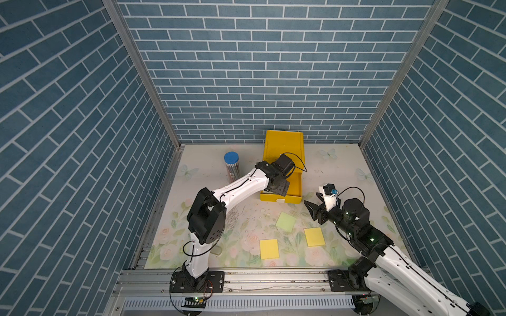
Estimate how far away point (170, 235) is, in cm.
87.5
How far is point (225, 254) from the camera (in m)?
0.820
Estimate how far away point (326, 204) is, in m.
0.663
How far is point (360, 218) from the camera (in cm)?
55.2
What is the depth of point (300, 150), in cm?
90.8
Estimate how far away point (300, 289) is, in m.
0.744
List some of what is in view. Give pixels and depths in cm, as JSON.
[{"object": "white cable duct", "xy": [128, 302], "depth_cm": 71.1}]
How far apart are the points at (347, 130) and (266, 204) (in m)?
0.684
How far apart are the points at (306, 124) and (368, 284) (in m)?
0.819
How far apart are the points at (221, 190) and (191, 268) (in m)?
0.296
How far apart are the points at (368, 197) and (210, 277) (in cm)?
83.6
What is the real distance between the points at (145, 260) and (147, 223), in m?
0.185
